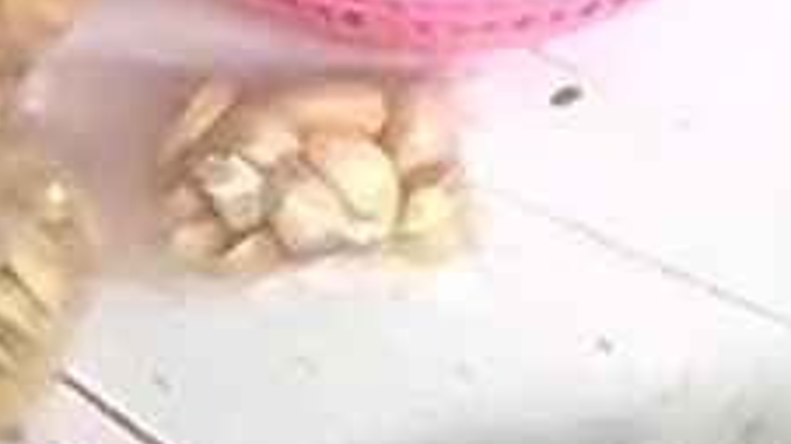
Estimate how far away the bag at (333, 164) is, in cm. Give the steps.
Edges: (157, 180), (466, 170)
True size ≈ 8.5 cm
Size in pixels = √((466 - 157)² + (180 - 170)²) = 309 px
Focal length ≈ 2020 px
Distance from the camera = focal length × true size / size in pixels = 2020 × 8.5 / 309 = 55.6 cm
